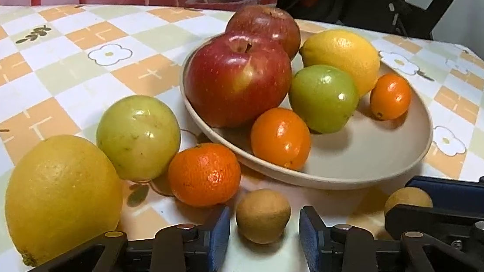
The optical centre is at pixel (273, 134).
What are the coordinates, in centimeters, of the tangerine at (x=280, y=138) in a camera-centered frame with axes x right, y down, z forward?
(1.0, 0.2, 17.8)
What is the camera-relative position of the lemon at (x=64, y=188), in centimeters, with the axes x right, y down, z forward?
(-7.8, 2.0, 11.0)
